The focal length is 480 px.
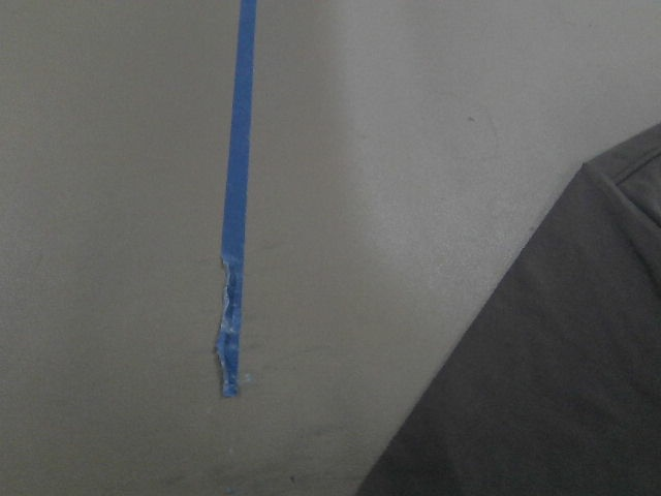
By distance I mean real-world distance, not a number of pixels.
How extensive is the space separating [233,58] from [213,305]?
6.01 inches

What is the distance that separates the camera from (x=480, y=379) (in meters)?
0.186

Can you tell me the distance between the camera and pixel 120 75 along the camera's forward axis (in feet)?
0.859

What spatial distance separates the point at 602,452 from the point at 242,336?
0.141 meters

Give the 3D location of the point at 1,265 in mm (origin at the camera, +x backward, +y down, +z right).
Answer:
(-201, 6, -139)

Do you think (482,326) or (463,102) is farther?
(463,102)

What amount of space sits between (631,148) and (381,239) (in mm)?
148

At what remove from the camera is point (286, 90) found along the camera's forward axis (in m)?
0.262

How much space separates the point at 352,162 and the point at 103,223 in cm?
11.9

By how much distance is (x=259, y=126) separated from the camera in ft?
0.812

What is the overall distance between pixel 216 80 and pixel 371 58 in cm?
8.9

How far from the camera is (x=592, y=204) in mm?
232

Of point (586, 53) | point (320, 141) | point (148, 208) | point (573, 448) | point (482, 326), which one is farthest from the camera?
point (586, 53)

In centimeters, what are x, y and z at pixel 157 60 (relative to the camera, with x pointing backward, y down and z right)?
(-26.9, -10.7, -9.7)

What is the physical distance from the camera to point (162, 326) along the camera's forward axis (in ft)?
0.628

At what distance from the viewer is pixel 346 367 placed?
0.186 meters

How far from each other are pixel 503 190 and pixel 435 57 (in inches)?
3.92

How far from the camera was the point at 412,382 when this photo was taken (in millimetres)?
185

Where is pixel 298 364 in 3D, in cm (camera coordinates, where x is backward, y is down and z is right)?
(-18.6, 4.4, -1.2)

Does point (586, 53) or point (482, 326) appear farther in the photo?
point (586, 53)

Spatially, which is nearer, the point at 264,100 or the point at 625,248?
the point at 625,248

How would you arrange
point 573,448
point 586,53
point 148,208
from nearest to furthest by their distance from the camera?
point 573,448
point 148,208
point 586,53

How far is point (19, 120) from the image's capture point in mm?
243
